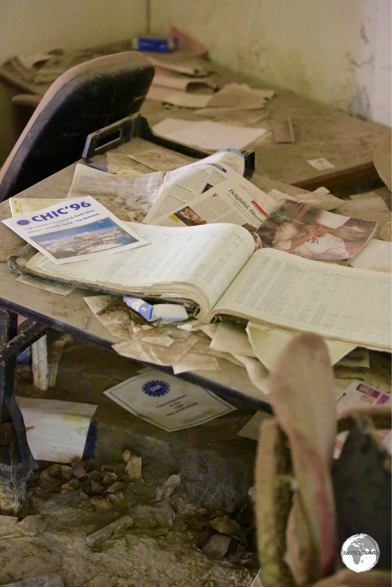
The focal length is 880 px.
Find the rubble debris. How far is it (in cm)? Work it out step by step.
Position in the image: (110, 530)
Endpoints: (87, 543), (132, 519)
Size in pixels = √((132 - 87)² + (543 - 519)²) = 51 px
True size ≈ 11.9 cm
Depth = focal length × true size / size in pixels = 880 × 11.9 / 51 = 205.3 cm
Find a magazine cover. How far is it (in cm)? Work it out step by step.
Position in the image: (314, 232)
Endpoints: (262, 225), (368, 239)
Size in pixels = √((368 - 262)² + (239 - 225)²) = 107 px
True size ≈ 23.4 cm
Depth = focal length × true size / size in pixels = 880 × 23.4 / 107 = 192.4 cm
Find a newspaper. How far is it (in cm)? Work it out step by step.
Position in the image: (209, 198)
Endpoints: (158, 197), (274, 201)
Size in pixels = √((274 - 158)² + (201 - 197)²) = 116 px
True size ≈ 26.2 cm
Depth = focal length × true size / size in pixels = 880 × 26.2 / 116 = 198.8 cm
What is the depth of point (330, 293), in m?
1.689
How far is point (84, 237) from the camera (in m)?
1.809
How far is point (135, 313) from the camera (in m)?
1.679
